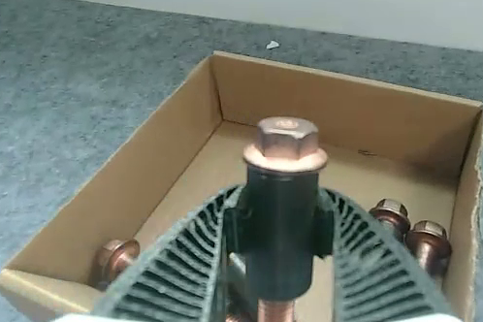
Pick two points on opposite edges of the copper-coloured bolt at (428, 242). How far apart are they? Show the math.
True span ~ 2.1 cm
Edge pixels: (416, 224), (444, 264)
Span in pixels = sqrt((444 - 416)**2 + (264 - 224)**2) = 49 px
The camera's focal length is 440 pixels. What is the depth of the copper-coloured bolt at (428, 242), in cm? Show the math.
Distance = focal length * true span / span in pixels = 440 * 2.1 / 49 = 18.9 cm
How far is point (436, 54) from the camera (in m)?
0.34
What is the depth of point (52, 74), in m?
0.33
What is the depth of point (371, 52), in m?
0.34
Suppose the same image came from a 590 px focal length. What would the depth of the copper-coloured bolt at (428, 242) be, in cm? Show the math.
Distance = focal length * true span / span in pixels = 590 * 2.1 / 49 = 25.3 cm
